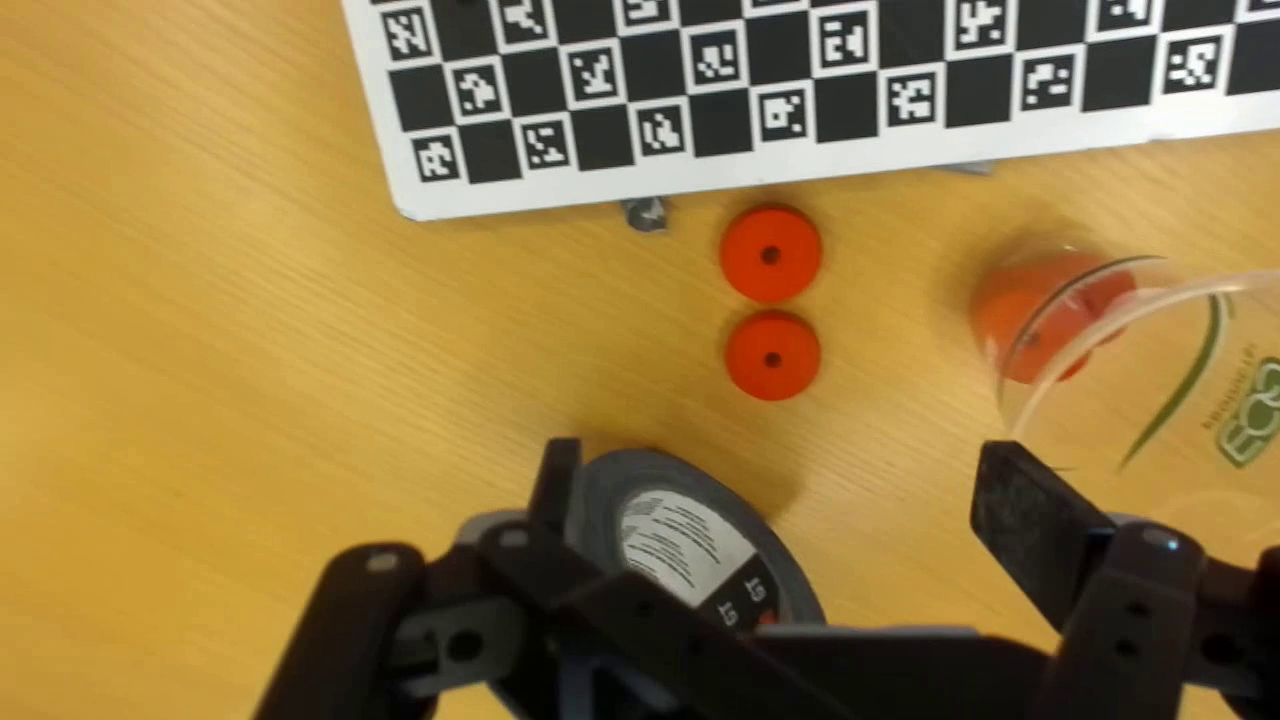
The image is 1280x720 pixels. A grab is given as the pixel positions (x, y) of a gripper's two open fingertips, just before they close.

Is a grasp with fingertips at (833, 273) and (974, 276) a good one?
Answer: No

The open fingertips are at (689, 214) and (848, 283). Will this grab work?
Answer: Yes

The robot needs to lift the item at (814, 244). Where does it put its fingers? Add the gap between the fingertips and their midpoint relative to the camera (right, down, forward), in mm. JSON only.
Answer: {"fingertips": [[692, 261], [849, 237]], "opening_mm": 59, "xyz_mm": [47, -43, 276]}

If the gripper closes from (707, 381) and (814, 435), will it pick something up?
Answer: No

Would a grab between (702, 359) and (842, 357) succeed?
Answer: Yes

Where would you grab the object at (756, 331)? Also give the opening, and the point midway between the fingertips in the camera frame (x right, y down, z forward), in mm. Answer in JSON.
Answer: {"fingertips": [[700, 357], [844, 344]], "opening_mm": 57, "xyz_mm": [52, -5, 294]}

